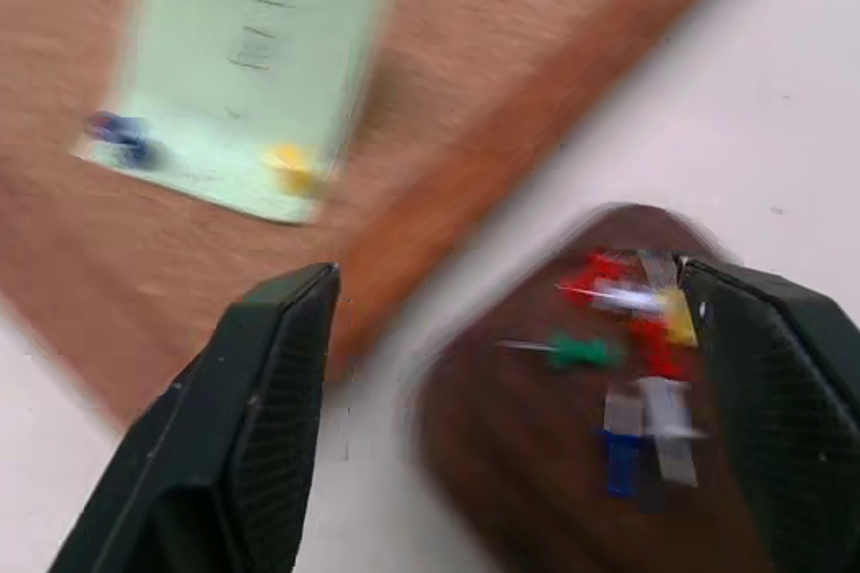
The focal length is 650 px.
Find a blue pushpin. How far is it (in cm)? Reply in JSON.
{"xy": [624, 411], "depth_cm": 13.9}
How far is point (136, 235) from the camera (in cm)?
13.9
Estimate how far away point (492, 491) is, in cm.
12.9
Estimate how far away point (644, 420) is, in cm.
13.8
